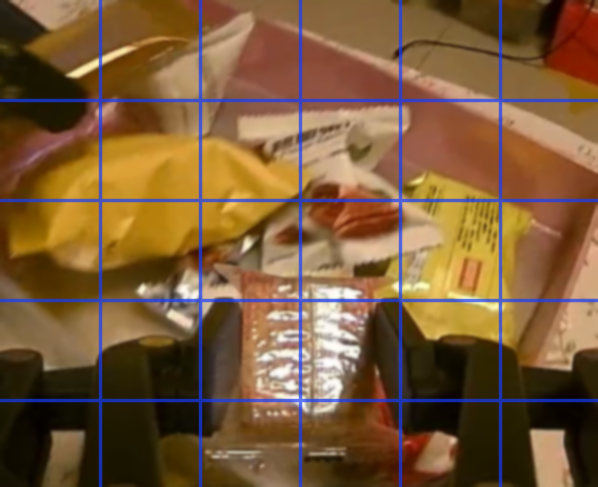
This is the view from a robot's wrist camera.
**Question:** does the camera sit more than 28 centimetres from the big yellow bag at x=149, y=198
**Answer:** no

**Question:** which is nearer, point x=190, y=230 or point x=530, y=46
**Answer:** Point x=190, y=230.

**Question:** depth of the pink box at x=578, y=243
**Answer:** Depth: 24.8 centimetres.

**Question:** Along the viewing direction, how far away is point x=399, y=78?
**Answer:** It's about 29.9 centimetres away.

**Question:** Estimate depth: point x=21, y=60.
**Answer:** Roughly 16.2 centimetres from the viewpoint.

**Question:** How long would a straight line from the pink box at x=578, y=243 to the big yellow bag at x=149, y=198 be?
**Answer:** Straight line: 17.2 centimetres.

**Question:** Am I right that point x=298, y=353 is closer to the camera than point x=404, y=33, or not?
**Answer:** yes

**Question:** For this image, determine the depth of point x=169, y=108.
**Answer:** Close to 28.6 centimetres.

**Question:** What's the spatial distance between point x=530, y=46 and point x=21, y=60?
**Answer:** The distance is about 100.7 centimetres.

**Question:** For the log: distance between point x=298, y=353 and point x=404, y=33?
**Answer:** About 95.0 centimetres, straight-line.

